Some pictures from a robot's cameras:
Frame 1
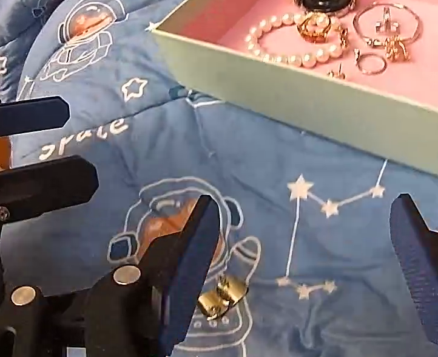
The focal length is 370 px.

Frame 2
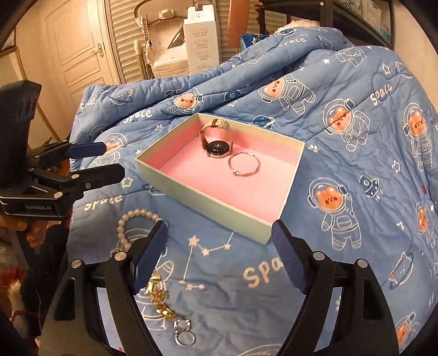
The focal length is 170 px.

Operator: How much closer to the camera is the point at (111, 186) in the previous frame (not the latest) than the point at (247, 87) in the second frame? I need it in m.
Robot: 0.105 meters
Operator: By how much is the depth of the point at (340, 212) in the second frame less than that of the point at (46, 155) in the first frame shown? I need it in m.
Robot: 0.066 meters
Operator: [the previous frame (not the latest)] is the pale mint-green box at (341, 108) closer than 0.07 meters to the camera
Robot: no
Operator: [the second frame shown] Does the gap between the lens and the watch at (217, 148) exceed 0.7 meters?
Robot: no
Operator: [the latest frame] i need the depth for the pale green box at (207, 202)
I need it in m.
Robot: 0.171 meters
